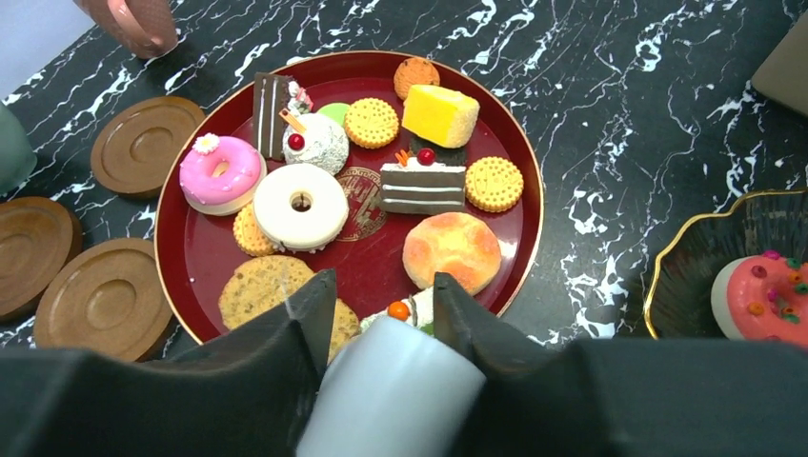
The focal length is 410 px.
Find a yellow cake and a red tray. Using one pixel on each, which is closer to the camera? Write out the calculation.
Yellow cake: at (441, 109), depth ≈ 31.6 cm
Red tray: at (343, 76), depth ≈ 40.0 cm
Depths: 31.6 < 40.0
Closer: yellow cake
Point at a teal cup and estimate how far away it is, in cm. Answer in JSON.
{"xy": [18, 157], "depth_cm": 36.1}
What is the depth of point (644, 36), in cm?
40.8
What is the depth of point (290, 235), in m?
0.294
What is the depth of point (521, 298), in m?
0.302
